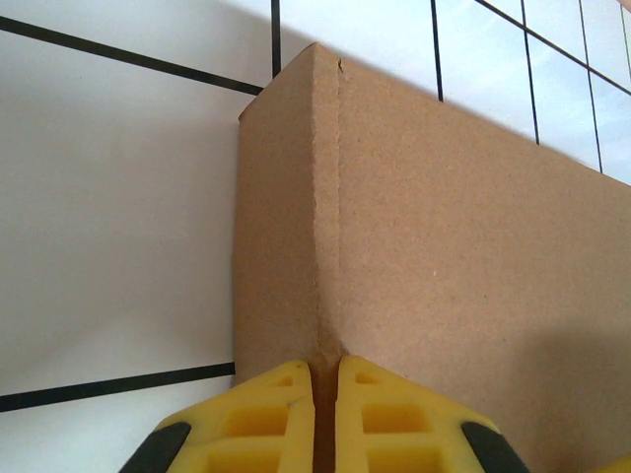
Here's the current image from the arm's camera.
<question>Judging by depth only, is the spot at pixel column 458, row 330 nearer to the viewer than the spot at pixel column 245, row 57?</question>
<answer>Yep</answer>
<question>Give the 3D distance separating the spot at pixel column 466, row 211 and the spot at pixel column 69, row 68. Use meters. Leave out the unit.</question>
<answer>0.129</answer>
<question>what depth is the spot at pixel column 69, row 68 at
Use meters. Leave out the unit.</question>
<answer>0.113</answer>
